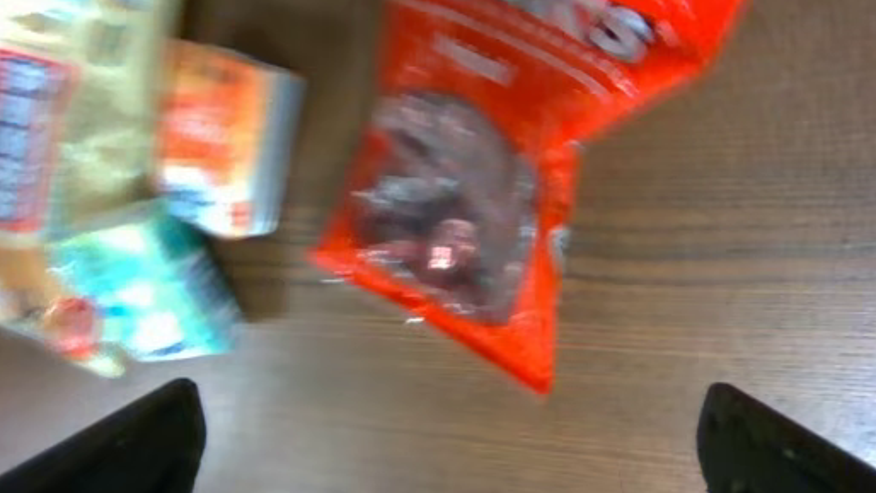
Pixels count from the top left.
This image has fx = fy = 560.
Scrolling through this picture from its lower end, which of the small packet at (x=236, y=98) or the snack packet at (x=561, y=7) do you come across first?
The small packet
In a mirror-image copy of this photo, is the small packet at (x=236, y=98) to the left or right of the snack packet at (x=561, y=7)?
Right
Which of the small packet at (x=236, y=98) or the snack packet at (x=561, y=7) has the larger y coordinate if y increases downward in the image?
The small packet
